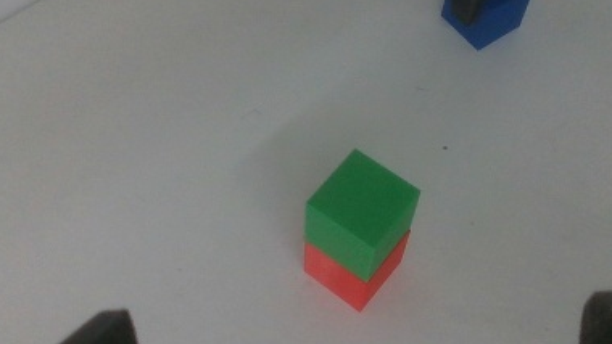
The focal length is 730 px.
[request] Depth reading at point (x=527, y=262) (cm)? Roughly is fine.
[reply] 53 cm.
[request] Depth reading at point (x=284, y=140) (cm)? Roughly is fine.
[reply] 59 cm.
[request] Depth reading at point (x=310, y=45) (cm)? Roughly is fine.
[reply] 64 cm.
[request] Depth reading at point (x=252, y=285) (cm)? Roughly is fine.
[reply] 52 cm.
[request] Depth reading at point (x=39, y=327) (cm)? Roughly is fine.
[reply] 51 cm.
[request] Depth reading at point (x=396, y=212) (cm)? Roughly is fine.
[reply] 42 cm.
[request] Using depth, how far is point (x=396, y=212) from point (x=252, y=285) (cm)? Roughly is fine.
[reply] 15 cm.
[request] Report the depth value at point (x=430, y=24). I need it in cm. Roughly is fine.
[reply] 65 cm.
